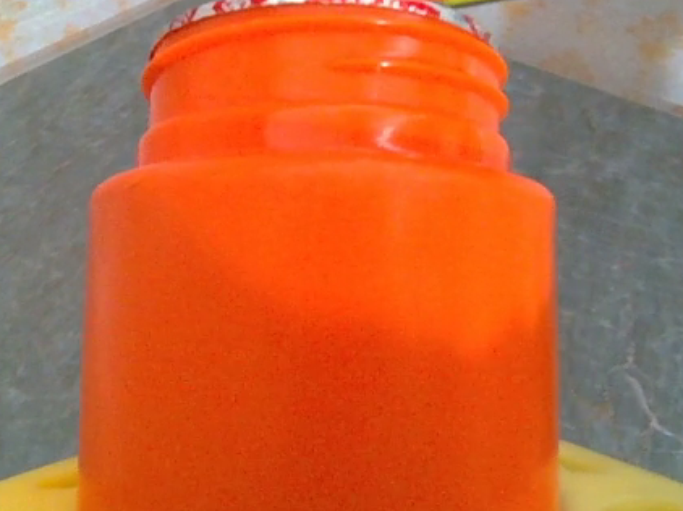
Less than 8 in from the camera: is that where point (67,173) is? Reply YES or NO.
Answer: NO
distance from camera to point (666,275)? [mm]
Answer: Somewhere near 433 mm.
